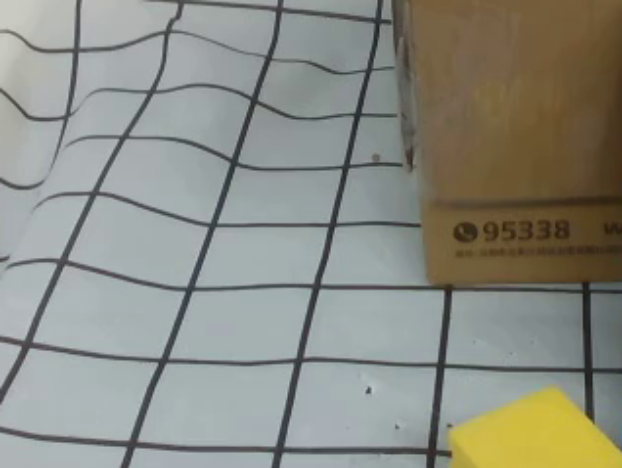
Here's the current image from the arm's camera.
At what distance from the camera does pixel (417, 404) appear?
=> 395 millimeters.
How much distance separates the camera from pixel (214, 345)?
=> 435 millimeters.
In this picture, how far from the camera is pixel (489, 298)?
=> 434 millimeters.
How much distance separates the camera from pixel (308, 402)?
=> 404 millimeters.
